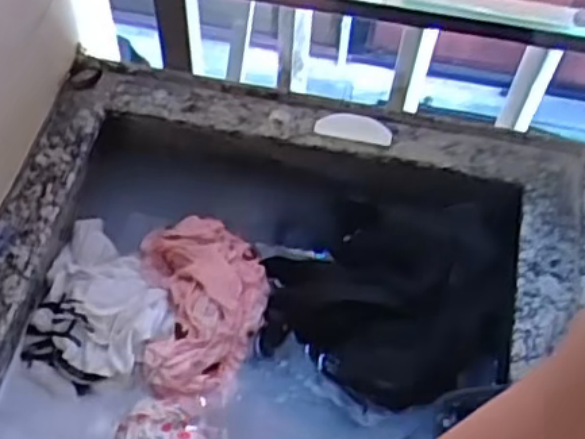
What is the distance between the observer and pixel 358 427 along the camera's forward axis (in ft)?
2.73

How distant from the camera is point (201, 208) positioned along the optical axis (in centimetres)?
105.3

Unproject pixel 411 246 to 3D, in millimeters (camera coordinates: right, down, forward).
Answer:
(130, 30, 876)

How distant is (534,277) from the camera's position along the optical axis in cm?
79.2

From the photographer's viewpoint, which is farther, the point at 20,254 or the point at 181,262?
the point at 181,262

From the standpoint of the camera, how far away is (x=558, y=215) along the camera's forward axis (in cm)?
83.0

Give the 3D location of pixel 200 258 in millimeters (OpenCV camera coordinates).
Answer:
(-102, 44, 882)

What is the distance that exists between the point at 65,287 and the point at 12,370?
10.6 cm

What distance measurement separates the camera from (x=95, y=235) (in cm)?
92.9

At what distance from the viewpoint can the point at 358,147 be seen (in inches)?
35.15

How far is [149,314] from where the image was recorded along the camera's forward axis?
2.842 feet

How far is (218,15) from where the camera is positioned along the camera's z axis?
1.12 m

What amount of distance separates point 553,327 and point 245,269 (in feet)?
1.09

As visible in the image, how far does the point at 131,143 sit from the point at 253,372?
12.43 inches

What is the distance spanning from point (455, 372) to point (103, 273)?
40.1 cm

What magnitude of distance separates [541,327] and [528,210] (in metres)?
0.14

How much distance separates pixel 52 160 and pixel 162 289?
0.615 feet

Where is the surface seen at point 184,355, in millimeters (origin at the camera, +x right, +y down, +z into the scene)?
(-114, 144, 836)

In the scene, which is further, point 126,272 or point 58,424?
point 126,272

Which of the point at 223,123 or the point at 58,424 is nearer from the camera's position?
the point at 58,424

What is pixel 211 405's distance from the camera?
0.83 meters
